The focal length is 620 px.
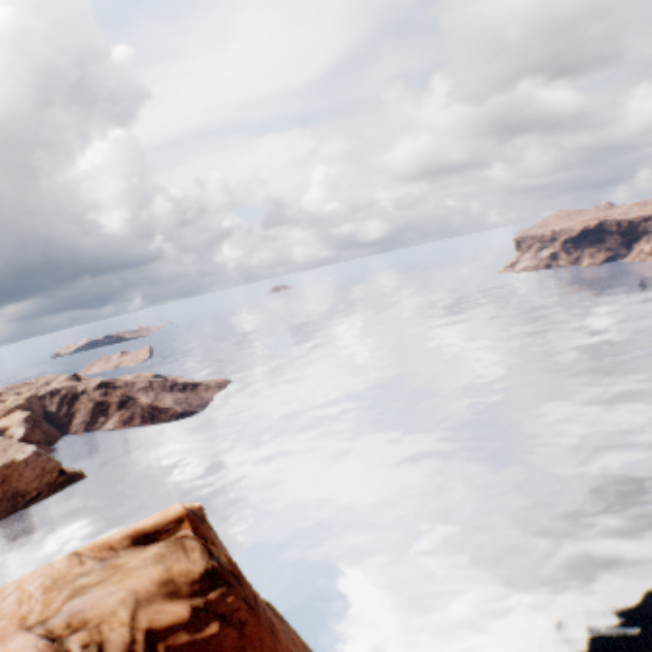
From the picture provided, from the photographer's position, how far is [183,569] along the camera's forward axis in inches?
766

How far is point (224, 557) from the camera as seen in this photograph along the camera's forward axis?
2120 centimetres

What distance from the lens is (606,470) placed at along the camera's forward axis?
6375 cm

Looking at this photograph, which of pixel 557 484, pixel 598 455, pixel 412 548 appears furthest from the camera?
pixel 598 455

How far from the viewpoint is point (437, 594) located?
47.9 m

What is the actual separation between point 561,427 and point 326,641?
43060 mm

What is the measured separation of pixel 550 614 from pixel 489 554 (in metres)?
8.71

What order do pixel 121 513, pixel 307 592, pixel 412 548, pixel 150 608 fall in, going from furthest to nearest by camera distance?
pixel 121 513
pixel 412 548
pixel 307 592
pixel 150 608

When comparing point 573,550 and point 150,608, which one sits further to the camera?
point 573,550

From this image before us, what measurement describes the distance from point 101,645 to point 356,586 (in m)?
38.1

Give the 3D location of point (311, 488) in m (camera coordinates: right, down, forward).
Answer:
(-2.14, 19.03, 71.78)

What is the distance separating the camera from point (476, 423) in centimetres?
8288

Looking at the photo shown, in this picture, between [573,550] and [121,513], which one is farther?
[121,513]

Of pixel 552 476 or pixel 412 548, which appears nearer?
pixel 412 548

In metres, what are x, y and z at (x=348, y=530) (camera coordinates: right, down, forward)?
(1.74, 19.97, 60.21)

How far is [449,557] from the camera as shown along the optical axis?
5275cm

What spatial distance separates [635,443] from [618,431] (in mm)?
3684

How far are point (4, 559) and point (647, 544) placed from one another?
6400 cm

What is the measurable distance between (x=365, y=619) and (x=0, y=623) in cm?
3468

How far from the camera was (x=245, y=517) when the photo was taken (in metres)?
67.1

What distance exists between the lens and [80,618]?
16612 millimetres

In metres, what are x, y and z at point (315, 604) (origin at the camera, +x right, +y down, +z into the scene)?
(-1.14, 22.27, 48.95)

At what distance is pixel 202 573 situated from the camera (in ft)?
64.2
